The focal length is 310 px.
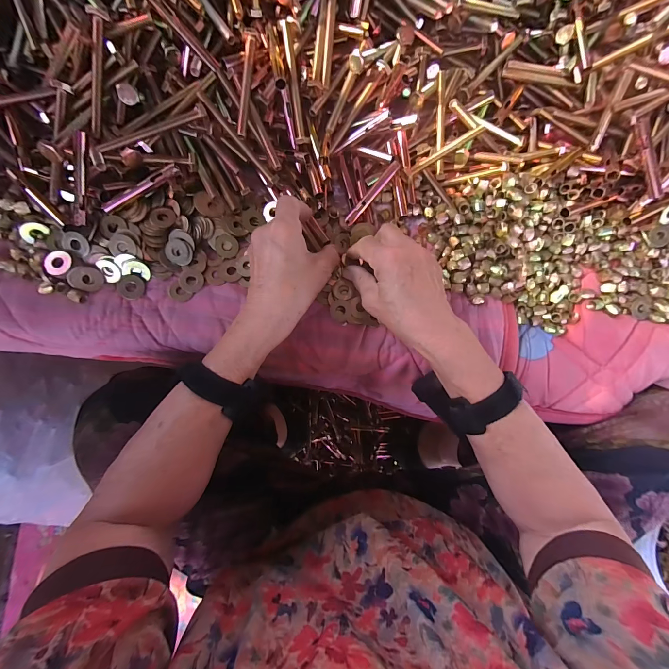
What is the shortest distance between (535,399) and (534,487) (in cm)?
13.9

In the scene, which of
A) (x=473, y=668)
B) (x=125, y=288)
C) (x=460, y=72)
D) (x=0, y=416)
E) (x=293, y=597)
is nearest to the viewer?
(x=473, y=668)

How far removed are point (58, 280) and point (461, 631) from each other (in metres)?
0.45

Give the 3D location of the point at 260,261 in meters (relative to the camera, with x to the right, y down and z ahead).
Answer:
(-0.065, -0.064, 0.275)

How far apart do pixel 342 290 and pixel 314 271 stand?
71 mm

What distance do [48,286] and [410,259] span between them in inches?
13.56

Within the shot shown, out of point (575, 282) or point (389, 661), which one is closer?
point (389, 661)

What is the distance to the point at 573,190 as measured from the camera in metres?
0.36

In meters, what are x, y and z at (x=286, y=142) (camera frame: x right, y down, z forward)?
(-0.054, -0.214, 0.351)

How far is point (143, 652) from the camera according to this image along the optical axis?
18.2cm

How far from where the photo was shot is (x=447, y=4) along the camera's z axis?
31.8cm

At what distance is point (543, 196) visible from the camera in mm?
352

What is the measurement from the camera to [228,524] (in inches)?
12.98

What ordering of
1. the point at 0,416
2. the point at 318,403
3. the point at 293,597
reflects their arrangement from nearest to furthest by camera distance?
the point at 293,597, the point at 0,416, the point at 318,403

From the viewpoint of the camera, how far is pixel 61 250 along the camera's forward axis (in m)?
0.31

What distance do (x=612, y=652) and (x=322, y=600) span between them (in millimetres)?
192

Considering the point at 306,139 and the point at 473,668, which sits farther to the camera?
the point at 306,139

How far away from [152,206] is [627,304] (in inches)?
21.30

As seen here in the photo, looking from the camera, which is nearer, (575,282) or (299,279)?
(299,279)

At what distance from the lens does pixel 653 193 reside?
354 mm

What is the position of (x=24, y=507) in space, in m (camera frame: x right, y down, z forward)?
(-0.546, 0.304, 0.554)

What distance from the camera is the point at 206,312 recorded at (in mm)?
328

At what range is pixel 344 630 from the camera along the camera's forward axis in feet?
0.76
